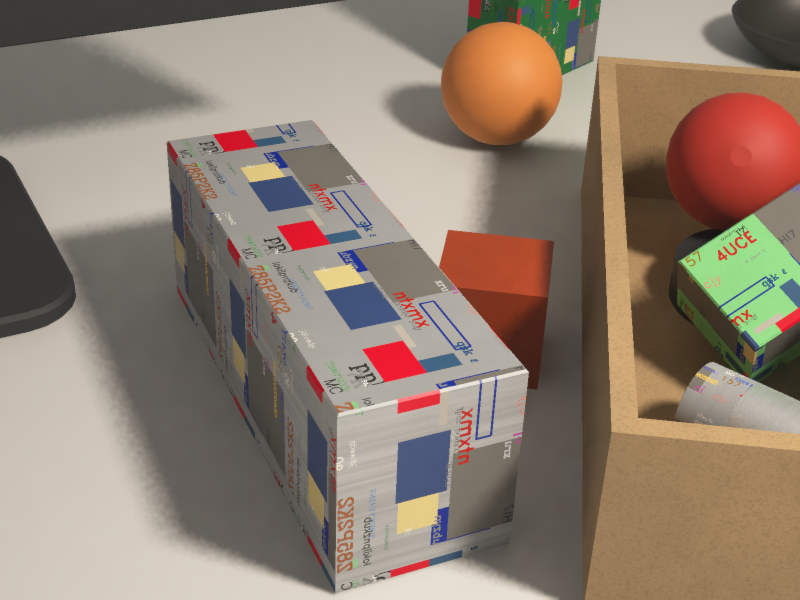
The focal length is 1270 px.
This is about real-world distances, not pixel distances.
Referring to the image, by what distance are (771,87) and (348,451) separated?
33.8 cm

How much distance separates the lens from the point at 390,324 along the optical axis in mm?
423

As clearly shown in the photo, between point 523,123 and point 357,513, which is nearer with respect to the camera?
point 357,513

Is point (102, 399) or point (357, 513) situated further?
point (102, 399)

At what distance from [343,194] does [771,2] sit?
1.613 ft

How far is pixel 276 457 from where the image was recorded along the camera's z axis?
461 millimetres

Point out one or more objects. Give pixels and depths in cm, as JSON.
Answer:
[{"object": "ball", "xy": [501, 83], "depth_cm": 66.9}]

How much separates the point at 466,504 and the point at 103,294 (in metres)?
0.224

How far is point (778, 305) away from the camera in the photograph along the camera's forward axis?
0.494 m

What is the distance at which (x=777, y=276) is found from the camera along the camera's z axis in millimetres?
500

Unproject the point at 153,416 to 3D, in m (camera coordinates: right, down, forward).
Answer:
(-0.096, 0.046, 0.499)

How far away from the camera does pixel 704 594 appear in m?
0.411

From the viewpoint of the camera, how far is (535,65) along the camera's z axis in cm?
67.3

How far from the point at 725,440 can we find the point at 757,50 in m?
0.534

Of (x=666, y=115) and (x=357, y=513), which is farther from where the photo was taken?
(x=666, y=115)

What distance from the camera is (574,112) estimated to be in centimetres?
75.5

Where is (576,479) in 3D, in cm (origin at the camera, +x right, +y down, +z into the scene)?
(6.6, 6.7, 47.6)

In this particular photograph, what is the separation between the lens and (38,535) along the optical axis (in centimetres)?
44.1
